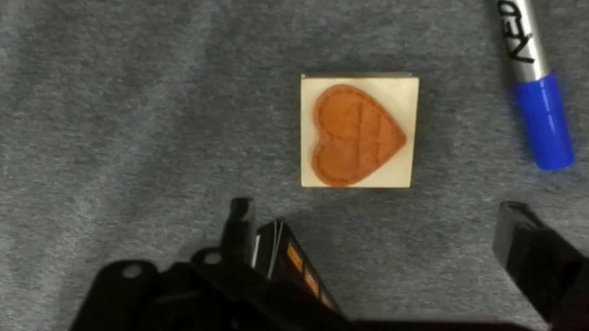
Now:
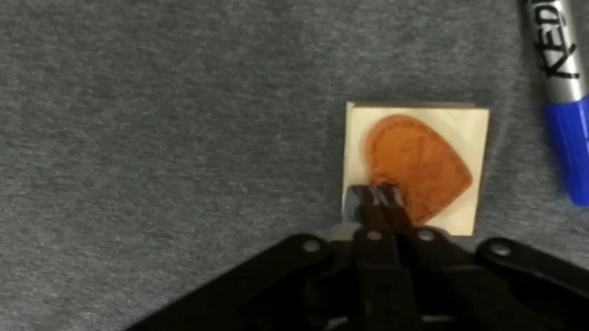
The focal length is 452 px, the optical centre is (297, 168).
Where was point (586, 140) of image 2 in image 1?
[548, 113]
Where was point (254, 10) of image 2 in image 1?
[255, 6]
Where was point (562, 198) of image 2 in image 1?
[533, 162]
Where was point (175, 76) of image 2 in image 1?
[190, 66]
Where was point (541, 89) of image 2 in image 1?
[509, 69]
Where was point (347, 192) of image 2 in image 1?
moved
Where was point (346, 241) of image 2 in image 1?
on the gripper
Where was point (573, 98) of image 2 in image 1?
[534, 78]
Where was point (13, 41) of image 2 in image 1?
[53, 41]
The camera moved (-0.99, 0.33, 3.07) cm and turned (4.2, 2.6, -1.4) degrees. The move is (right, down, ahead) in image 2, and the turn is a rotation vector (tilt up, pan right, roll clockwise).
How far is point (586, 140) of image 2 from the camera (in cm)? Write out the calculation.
Match in image 1: (548, 113)
Lens distortion: small
With the camera's turn undone = (548, 113) rotated by (-4.2, -2.6, 1.4) degrees = (521, 153)
Shift in x = 521 - 586 = -65 px
Pixels from centre = 521 - 297 = 224 px
Depth = (focal length * move right - pixels from centre * move ahead) / shift = (452 * (-0.99) - 224 * 3.07) / (-65) = (-447.48 - 687.68) / (-65) = -1135.16 / (-65) = 17.5 cm
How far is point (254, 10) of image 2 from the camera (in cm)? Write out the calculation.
Match in image 1: (255, 6)
Lens distortion: small
With the camera's turn undone = (255, 6) rotated by (-4.2, -2.6, 1.4) degrees = (239, 41)
Shift in y = 41 - 10 = 31 px
Pixels from centre = 41 - 168 = -127 px
Depth = (focal length * move down - pixels from centre * move ahead) / shift = (452 * 0.33 - (-127) * 3.07) / 31 = (149.16 - (-389.89)) / 31 = 539.05 / 31 = 17.4 cm
